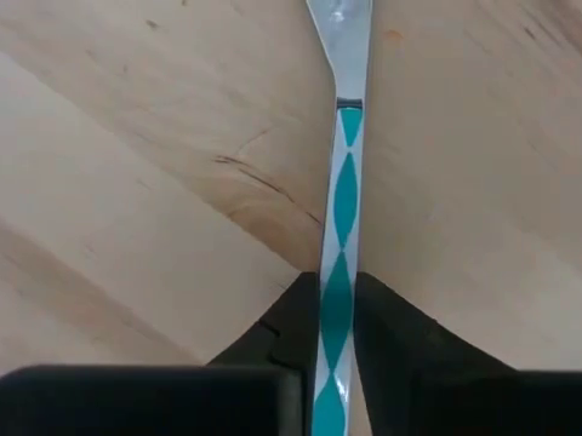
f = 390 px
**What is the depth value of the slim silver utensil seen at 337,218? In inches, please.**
Approximately 3.9 inches.

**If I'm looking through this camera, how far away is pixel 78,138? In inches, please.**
Approximately 4.0 inches.

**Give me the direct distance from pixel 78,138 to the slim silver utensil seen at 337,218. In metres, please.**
Approximately 0.069 metres.

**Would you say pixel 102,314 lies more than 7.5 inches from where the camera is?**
No.

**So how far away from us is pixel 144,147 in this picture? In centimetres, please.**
Approximately 10.2 centimetres.

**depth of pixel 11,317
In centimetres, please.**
Approximately 11.6 centimetres.

